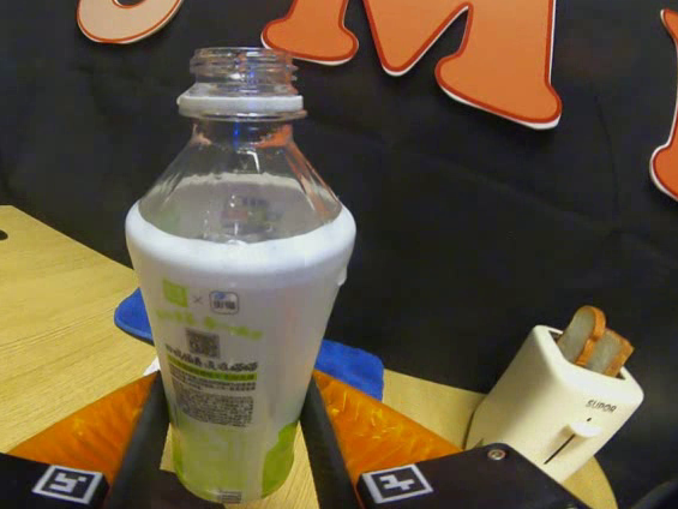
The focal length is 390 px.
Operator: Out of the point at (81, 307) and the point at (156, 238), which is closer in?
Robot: The point at (156, 238)
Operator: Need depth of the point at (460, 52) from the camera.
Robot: 34 cm
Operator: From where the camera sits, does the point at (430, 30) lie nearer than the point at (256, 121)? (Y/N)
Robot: N
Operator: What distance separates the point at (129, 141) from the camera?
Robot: 45 cm
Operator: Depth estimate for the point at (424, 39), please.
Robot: 34 cm
